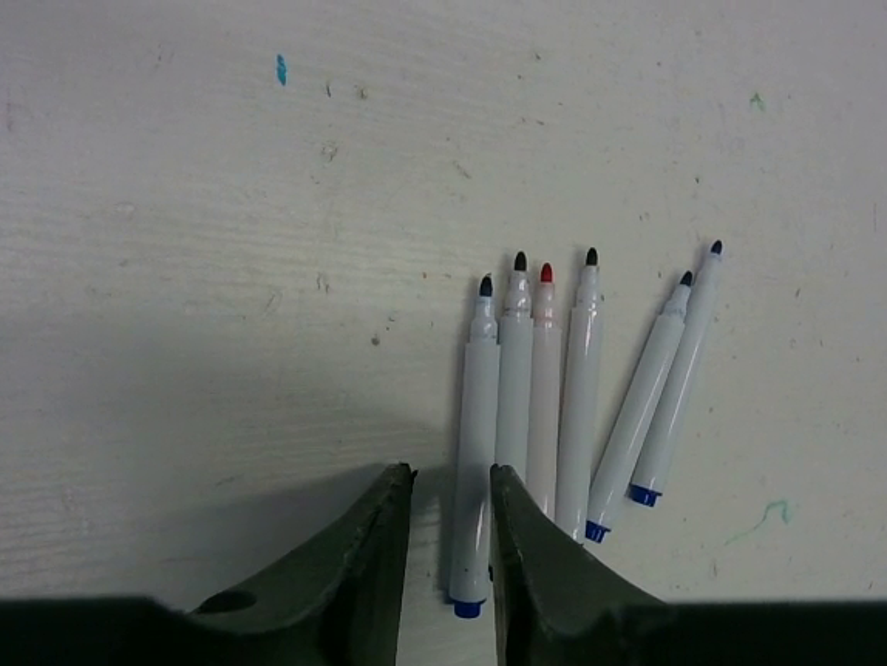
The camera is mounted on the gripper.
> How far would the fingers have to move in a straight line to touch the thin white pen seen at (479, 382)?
It measures 2.6 centimetres.
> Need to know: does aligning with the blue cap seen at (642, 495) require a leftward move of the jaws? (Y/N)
N
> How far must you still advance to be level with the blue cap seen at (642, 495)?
1.5 centimetres forward.
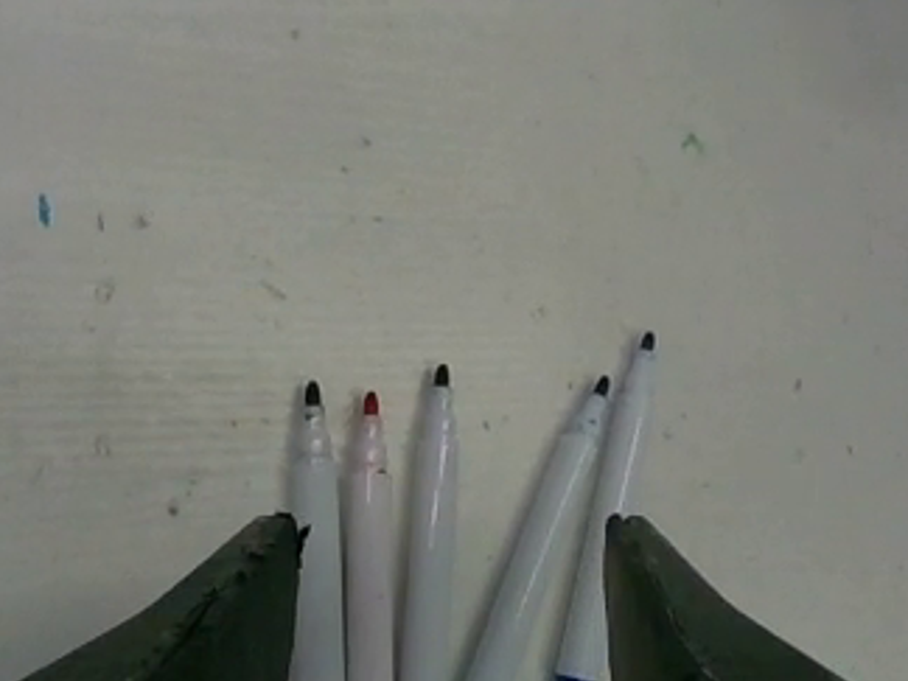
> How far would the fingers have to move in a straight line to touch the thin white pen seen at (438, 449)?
It measures 9.3 centimetres.
